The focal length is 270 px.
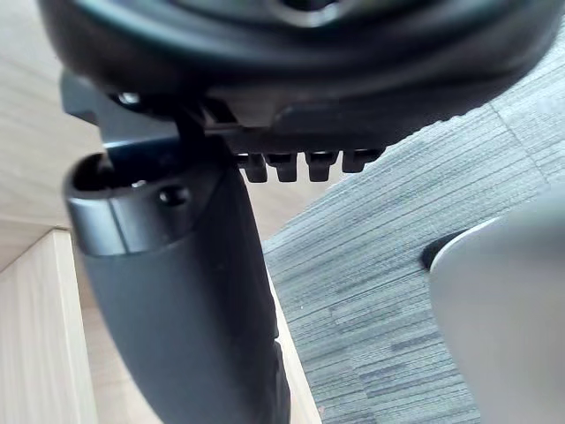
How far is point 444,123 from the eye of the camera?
0.56 meters

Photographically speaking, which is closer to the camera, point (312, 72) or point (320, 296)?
point (312, 72)

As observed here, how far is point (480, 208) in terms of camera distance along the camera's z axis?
1.691ft

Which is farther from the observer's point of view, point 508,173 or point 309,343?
point 309,343

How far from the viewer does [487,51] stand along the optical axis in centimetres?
4.2

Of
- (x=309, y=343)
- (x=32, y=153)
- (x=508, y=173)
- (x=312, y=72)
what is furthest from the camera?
(x=309, y=343)

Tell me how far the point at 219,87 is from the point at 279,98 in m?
0.01

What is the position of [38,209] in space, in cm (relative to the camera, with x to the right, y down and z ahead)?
(-24.2, -0.5, 25.4)

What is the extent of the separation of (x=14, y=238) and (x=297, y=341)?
0.54 meters

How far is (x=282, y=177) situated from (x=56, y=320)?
30.2 cm

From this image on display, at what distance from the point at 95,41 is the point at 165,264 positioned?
0.04m

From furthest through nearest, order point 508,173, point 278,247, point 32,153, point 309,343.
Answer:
point 278,247, point 309,343, point 508,173, point 32,153

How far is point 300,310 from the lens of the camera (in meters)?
0.63

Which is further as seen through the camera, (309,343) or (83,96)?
(309,343)

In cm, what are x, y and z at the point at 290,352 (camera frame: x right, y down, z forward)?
(0.5, 31.5, 61.2)

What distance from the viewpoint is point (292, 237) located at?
0.67 meters

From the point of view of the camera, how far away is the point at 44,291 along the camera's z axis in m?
0.28

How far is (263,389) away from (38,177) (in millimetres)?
275

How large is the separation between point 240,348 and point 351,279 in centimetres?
56.5

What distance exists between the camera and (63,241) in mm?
295

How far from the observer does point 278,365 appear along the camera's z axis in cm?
8.2

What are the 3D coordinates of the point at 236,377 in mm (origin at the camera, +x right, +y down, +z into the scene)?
(-12, 38, 63)

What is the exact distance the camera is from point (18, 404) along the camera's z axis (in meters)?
0.27
